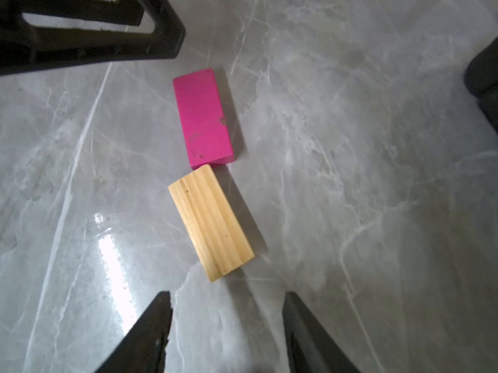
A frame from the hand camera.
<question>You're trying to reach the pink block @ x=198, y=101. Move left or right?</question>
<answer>Left</answer>
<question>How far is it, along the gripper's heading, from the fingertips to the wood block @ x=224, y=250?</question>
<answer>0.031 m</answer>
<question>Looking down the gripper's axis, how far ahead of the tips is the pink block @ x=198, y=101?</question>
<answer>0.085 m</answer>
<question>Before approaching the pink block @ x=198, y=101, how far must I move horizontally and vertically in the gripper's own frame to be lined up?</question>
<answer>Left 0.020 m, up 0.069 m</answer>
